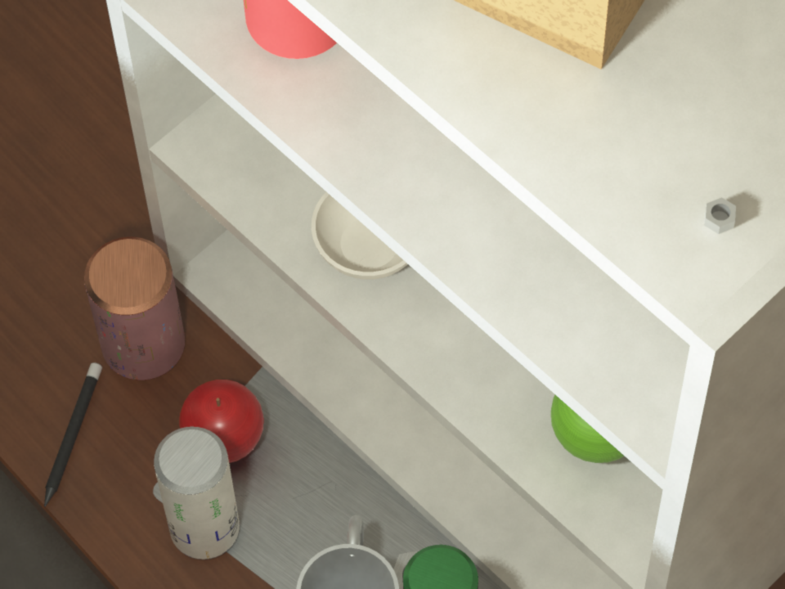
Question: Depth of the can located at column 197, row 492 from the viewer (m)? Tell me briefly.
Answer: About 1.92 m.

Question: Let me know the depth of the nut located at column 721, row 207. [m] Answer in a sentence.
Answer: It's roughly 1.46 m from the lens.

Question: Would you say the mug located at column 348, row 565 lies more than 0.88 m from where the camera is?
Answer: yes

